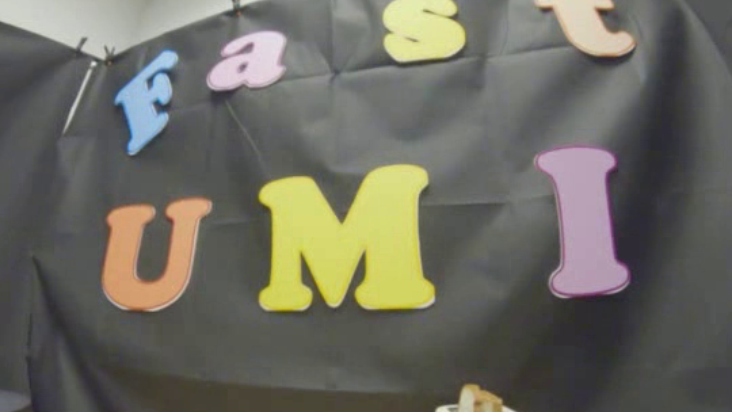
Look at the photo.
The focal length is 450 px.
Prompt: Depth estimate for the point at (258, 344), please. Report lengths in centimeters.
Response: I'd estimate 81.6 cm.

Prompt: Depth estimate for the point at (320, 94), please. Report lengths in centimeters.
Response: I'd estimate 101.4 cm.

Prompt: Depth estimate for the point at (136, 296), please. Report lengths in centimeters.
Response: I'd estimate 93.4 cm.

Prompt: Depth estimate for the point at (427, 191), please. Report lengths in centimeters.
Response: I'd estimate 83.9 cm.

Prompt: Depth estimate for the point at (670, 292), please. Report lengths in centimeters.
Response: I'd estimate 66.3 cm.

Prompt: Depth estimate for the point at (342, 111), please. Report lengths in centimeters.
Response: I'd estimate 97.5 cm.

